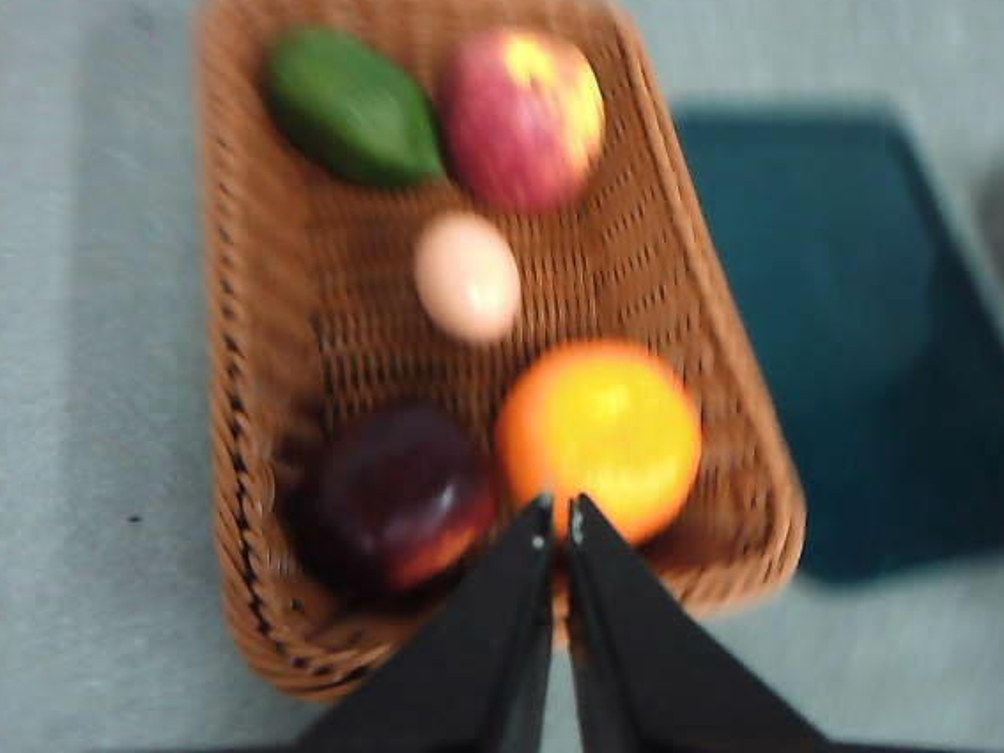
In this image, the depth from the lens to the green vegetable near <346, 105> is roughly 13.1 inches.
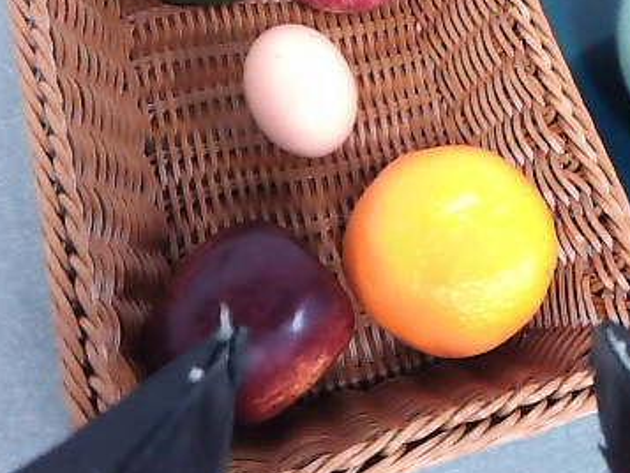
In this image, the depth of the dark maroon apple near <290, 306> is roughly 10.1 inches.
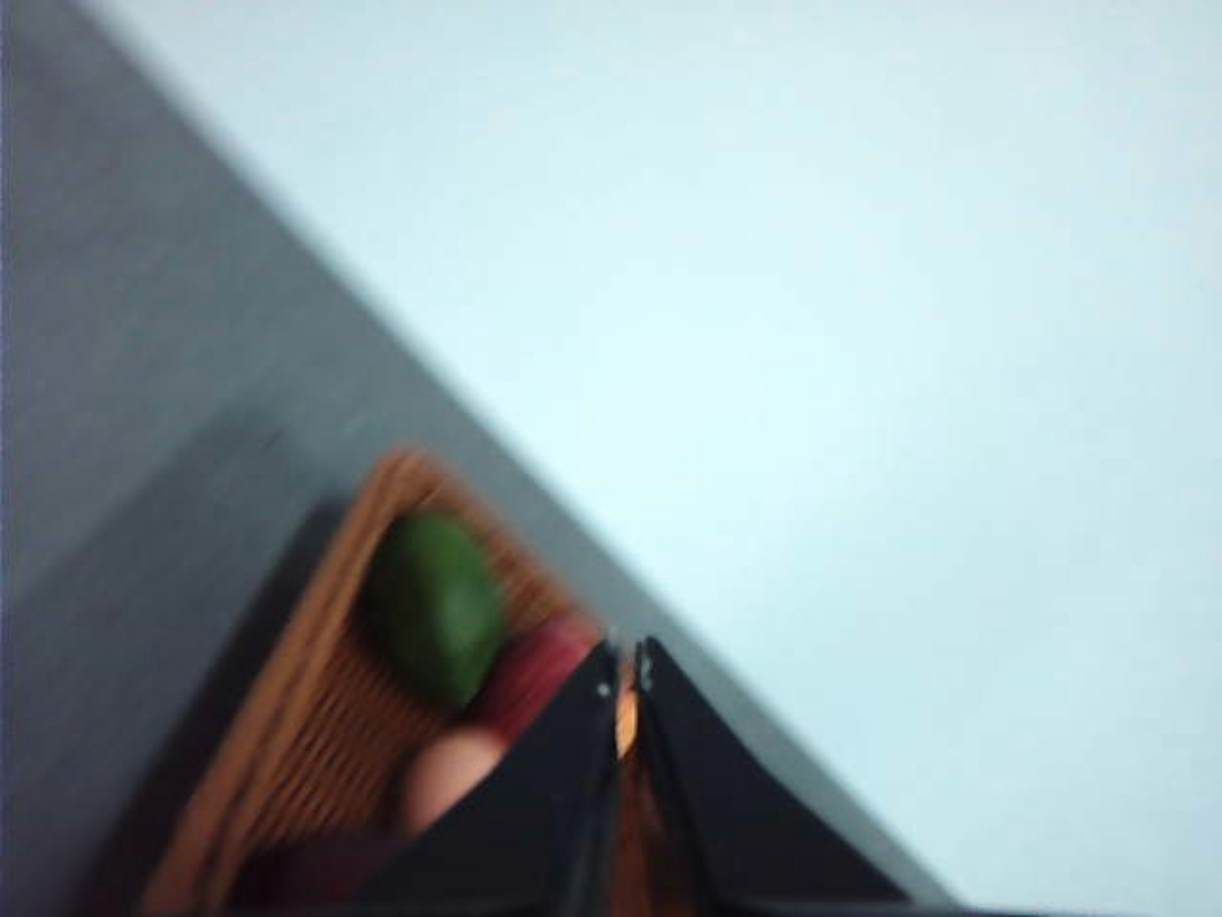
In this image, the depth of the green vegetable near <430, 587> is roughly 14.5 inches.
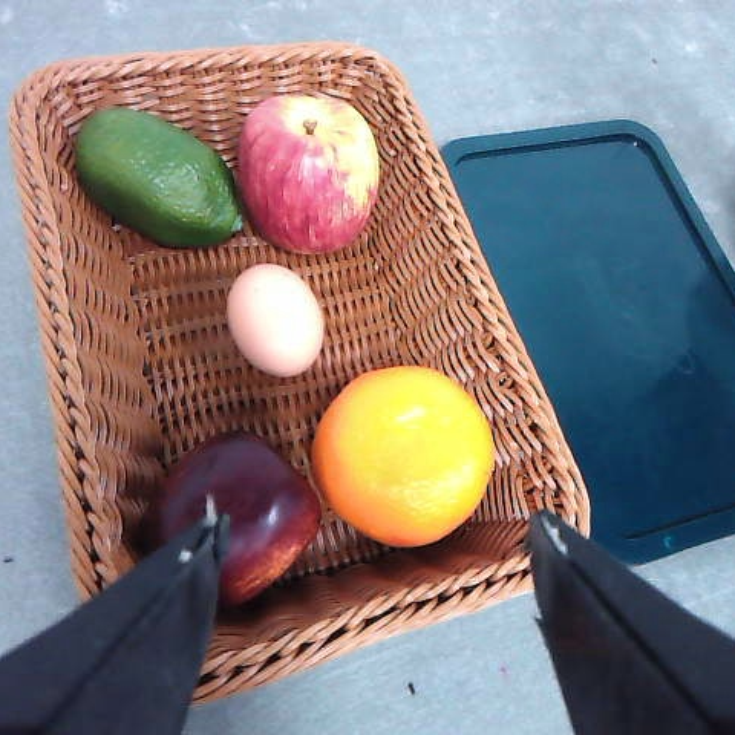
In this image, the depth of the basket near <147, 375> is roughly 13.1 inches.
